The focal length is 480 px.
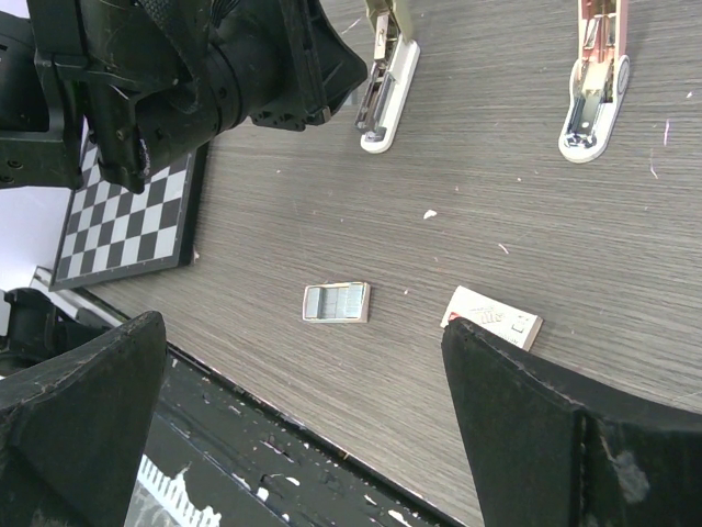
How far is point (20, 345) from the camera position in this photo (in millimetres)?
442

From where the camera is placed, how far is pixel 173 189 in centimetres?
54.5

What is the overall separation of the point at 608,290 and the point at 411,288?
12.8 cm

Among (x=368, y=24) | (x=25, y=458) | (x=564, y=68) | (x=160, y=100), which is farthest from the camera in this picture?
(x=368, y=24)

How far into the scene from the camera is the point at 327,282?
408 millimetres

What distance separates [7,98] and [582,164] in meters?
0.33

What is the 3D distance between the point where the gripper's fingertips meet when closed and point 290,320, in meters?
0.28

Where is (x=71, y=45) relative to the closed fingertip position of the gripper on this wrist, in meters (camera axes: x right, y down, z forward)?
(-0.100, -0.110, 0.038)

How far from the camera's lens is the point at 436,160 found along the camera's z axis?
15.07 inches

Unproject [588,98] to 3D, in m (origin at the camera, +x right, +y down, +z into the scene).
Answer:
(0.150, -0.105, 0.313)

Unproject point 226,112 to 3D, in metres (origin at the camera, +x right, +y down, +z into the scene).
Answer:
(-0.069, -0.083, 0.258)

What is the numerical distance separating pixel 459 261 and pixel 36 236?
71.8cm

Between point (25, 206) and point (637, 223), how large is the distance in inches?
32.06

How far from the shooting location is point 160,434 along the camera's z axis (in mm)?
462

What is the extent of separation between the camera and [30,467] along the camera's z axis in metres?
0.07

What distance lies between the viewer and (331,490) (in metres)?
0.35

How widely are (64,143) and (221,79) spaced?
8.6 cm

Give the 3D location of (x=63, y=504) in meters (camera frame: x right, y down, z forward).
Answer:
(-0.054, 0.045, 0.084)

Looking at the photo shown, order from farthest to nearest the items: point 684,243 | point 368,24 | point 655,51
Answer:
point 368,24, point 655,51, point 684,243

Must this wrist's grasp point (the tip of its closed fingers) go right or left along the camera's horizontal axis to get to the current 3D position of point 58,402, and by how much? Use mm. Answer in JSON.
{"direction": "left", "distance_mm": 39}

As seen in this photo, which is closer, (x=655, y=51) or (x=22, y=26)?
(x=22, y=26)

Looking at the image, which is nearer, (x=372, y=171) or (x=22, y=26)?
(x=22, y=26)

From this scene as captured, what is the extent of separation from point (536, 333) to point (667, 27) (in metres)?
0.21

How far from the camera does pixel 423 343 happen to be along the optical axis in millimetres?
344

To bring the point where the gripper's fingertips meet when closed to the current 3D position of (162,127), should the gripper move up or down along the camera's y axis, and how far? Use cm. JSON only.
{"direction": "up", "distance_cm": 8.7}

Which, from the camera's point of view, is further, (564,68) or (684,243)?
(564,68)

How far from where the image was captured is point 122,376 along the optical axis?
4.38 inches
